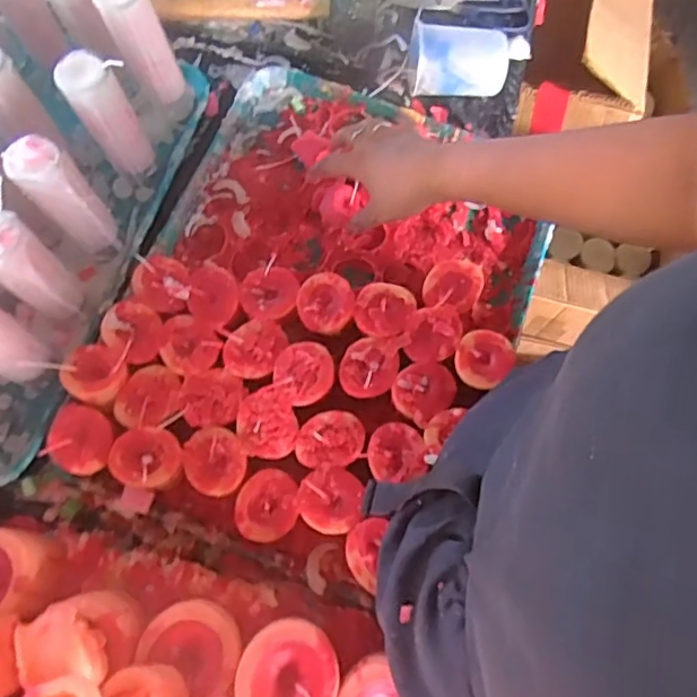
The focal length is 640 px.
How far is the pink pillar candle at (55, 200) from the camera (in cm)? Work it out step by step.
Opposite edges: (13, 142), (118, 244)
Real span ~ 12.0 cm
Span in the image = sqrt((118 - 13)**2 + (244 - 142)**2) = 146 px
Distance from the camera = focal length * real span / span in the image = 640 * 12.0 / 146 = 52.6 cm
